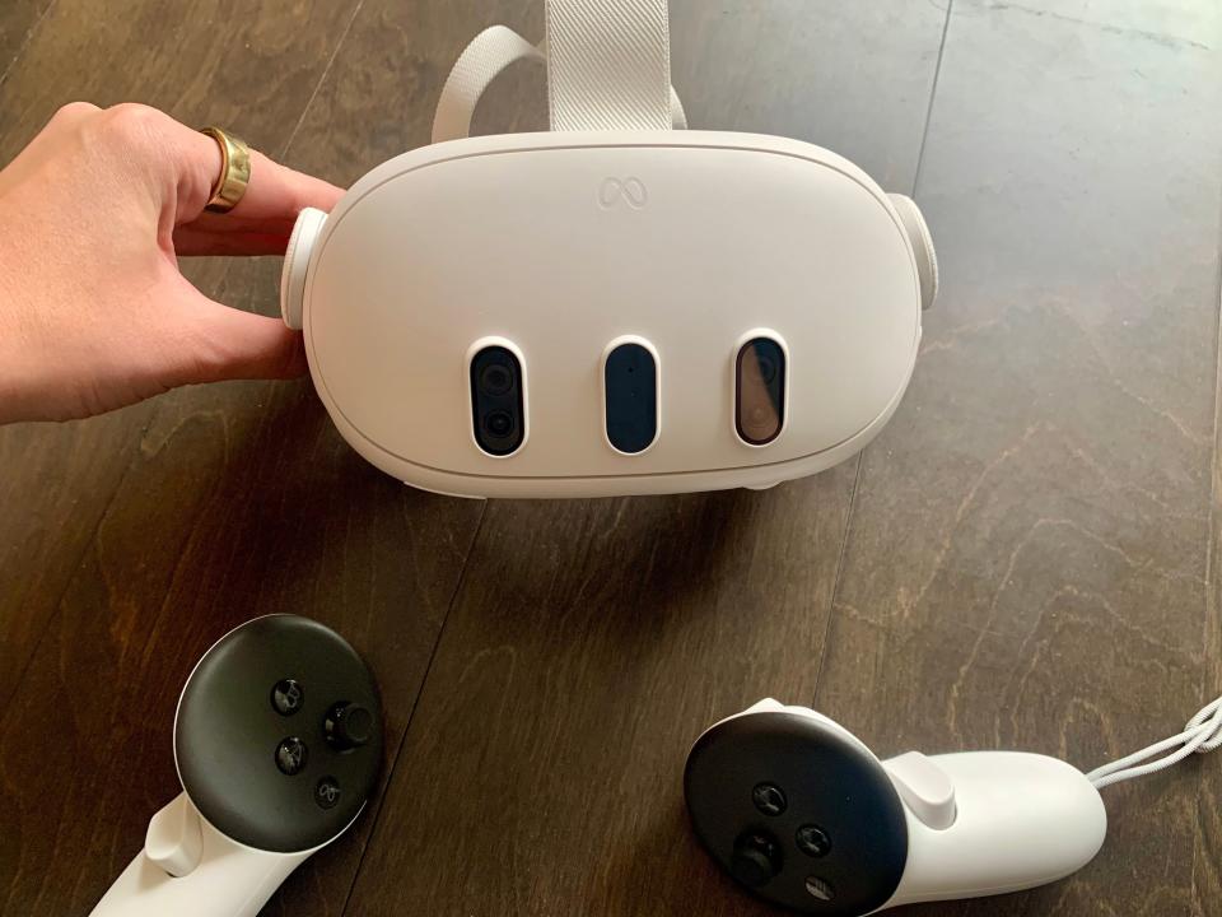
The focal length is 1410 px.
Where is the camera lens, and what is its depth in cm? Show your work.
Location: (498, 400)
Endpoints: (494, 344), (500, 456)
Apparent size = √((500 − 494)² + (456 − 344)²) = 112 px
Real size ≈ 3.1 cm
Depth = focal length × real size ÷ apparent size = 1410 × 3.1 ÷ 112 = 39.0 cm
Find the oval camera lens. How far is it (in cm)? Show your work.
Location: (630, 398)
Endpoints: (629, 341), (632, 454)
Apparent size = √((632 − 629)² + (454 − 341)²) = 113 px
Real size ≈ 3.1 cm
Depth = focal length × real size ÷ apparent size = 1410 × 3.1 ÷ 113 = 38.7 cm
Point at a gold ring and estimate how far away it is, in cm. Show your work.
Location: (229, 171)
Endpoints: (228, 212), (229, 135)
Apparent size = √((229 − 228)² + (212 − 135)²) = 77 px
Real size ≈ 2.3 cm
Depth = focal length × real size ÷ apparent size = 1410 × 2.3 ÷ 77 = 42.1 cm
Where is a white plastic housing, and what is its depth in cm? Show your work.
Location: (597, 289)
Endpoints: (287, 310), (918, 294)
Apparent size = √((918 − 287)² + (310 − 294)²) = 631 px
Real size ≈ 17.7 cm
Depth = focal length × real size ÷ apparent size = 1410 × 17.7 ÷ 631 = 39.6 cm
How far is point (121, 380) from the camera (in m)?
0.40
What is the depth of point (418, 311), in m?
0.39
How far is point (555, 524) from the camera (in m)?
0.49
